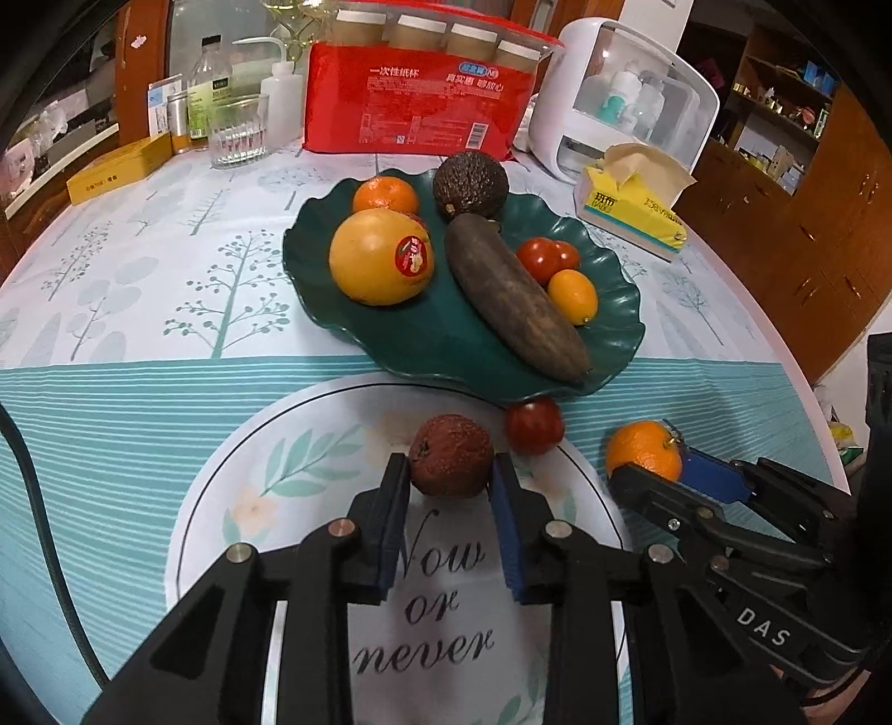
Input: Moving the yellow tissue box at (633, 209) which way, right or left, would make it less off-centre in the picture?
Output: left
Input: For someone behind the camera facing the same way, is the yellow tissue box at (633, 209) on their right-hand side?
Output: yes
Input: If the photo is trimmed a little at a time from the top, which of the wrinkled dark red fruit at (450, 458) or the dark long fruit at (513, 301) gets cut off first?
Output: the dark long fruit
